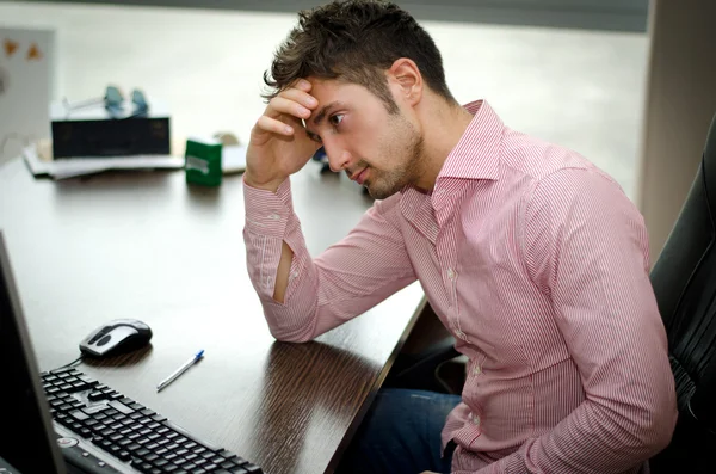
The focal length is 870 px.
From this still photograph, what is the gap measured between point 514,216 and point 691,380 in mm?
387

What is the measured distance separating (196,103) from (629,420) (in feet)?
10.0

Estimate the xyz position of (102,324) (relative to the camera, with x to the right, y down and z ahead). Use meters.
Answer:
(-0.41, 0.14, 1.40)

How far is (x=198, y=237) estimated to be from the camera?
179 centimetres

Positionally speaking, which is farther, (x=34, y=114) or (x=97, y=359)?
(x=34, y=114)

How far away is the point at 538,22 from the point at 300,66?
1428mm

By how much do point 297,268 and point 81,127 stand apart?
991 millimetres

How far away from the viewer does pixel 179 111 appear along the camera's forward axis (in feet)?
12.1

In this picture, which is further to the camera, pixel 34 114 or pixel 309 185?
pixel 34 114

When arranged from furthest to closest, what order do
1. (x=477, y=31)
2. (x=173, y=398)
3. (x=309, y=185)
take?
1. (x=477, y=31)
2. (x=309, y=185)
3. (x=173, y=398)

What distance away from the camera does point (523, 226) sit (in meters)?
1.13

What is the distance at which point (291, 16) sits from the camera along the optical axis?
8.78ft

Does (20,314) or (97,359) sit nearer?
(20,314)

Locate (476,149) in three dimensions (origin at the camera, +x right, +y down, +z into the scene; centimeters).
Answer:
(17, -13, 125)

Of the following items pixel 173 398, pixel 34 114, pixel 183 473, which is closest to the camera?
pixel 183 473

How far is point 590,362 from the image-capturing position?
1059mm

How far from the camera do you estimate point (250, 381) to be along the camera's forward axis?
1250 mm

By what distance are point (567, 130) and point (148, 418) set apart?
279 cm

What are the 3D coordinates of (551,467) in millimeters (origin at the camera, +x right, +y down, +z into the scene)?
(252, 300, 1130)

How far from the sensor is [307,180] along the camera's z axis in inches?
86.9

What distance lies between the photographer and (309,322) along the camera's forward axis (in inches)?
54.9

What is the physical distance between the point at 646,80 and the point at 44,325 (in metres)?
1.58

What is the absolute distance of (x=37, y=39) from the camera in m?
2.93
